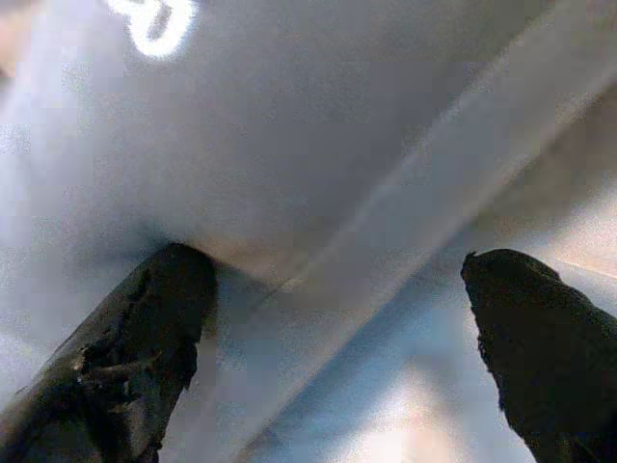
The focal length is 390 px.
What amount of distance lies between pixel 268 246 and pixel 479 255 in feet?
0.177

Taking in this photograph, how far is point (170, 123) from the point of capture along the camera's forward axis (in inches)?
3.09

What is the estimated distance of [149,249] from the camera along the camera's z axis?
0.092 metres

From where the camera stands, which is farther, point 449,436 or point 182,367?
point 449,436

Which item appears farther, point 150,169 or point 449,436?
point 449,436

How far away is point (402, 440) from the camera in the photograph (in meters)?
0.155

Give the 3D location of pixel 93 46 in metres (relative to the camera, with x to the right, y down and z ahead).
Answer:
(-0.041, -0.035, 0.074)

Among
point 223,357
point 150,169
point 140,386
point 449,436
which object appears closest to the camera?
point 140,386

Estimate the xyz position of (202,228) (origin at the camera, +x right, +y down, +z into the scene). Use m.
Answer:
(-0.024, 0.000, 0.089)

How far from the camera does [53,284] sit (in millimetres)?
91

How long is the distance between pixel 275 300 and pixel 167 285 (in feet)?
0.099

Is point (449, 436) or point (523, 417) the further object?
point (449, 436)

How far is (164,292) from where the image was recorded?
78 mm

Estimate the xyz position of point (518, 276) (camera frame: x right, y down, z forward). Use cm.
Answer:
(4.6, 1.0, 8.5)

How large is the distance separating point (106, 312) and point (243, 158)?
38 millimetres

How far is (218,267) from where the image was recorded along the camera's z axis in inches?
3.77

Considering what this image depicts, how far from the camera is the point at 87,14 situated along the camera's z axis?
72 mm

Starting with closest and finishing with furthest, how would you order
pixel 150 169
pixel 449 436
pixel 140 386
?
pixel 140 386, pixel 150 169, pixel 449 436

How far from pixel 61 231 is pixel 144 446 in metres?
0.050

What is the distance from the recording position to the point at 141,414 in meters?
0.063

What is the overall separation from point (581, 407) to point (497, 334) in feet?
0.082

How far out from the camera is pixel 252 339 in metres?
0.106
